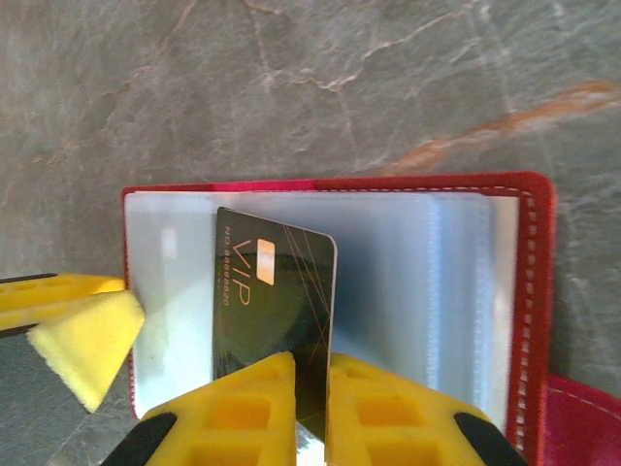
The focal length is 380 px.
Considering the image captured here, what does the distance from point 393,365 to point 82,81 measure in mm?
202

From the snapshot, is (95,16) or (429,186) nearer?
(429,186)

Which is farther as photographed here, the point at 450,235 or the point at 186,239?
the point at 186,239

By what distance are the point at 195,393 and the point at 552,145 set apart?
85mm

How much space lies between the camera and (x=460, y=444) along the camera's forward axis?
0.185 ft

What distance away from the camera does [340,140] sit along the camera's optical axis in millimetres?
105

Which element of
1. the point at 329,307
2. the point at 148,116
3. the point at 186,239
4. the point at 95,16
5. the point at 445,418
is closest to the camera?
the point at 445,418

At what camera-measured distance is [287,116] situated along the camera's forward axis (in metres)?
0.12

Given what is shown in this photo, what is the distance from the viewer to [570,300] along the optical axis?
0.08m

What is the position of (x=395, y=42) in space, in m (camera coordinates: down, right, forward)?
(-0.047, 0.020, 0.094)

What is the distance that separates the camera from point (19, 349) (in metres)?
0.11

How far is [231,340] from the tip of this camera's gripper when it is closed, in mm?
35

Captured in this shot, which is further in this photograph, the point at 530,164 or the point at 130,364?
the point at 130,364

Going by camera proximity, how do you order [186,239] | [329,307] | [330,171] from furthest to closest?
1. [186,239]
2. [330,171]
3. [329,307]

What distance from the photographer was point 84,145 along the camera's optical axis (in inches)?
7.63

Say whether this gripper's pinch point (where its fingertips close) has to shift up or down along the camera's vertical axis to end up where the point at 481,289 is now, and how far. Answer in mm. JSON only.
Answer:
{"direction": "up", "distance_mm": 23}

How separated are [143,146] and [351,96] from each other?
0.10 metres

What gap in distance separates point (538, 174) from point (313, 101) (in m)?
0.06

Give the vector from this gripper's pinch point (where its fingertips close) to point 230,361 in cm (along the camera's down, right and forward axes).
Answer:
(0.6, -2.7, 2.5)

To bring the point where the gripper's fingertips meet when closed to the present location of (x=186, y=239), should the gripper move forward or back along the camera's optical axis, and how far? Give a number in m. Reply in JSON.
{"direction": "forward", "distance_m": 0.039}

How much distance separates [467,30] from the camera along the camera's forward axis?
84 mm

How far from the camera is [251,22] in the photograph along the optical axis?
0.12 m

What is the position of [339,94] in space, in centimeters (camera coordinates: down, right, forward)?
(-3.7, 0.7, 10.4)

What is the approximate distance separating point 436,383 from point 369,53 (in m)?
0.08

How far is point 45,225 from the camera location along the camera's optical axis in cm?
23.0

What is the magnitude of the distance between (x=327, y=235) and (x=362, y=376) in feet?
0.10

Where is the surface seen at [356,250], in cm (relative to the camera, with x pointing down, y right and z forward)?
(0.5, 1.0, 9.2)
